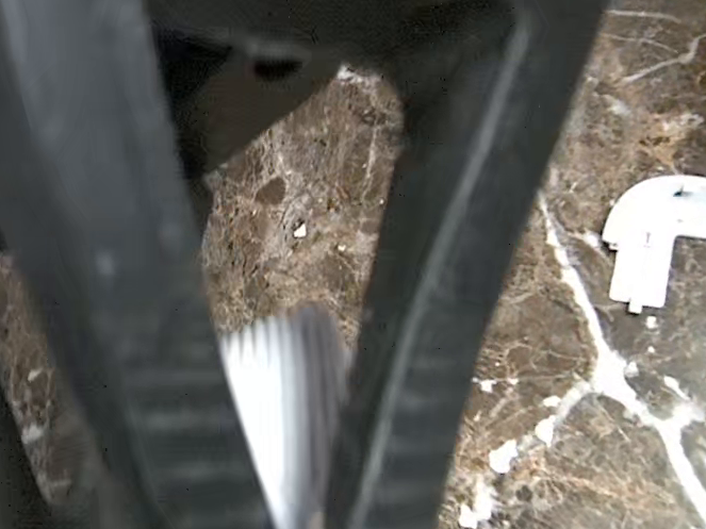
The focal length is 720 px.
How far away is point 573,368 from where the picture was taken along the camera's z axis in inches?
12.02

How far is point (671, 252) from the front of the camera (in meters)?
0.319

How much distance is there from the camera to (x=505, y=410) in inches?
11.91

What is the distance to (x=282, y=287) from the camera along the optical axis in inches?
13.79

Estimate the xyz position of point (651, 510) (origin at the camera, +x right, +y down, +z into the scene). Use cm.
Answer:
(10.3, 8.3, 27.6)

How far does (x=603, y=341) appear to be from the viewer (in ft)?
1.010

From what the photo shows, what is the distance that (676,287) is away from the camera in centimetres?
31.2

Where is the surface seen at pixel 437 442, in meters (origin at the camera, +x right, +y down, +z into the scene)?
(0.007, 0.016, 0.069)

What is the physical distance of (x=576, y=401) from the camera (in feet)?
0.980

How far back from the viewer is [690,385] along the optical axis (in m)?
0.293

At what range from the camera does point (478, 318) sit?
70mm
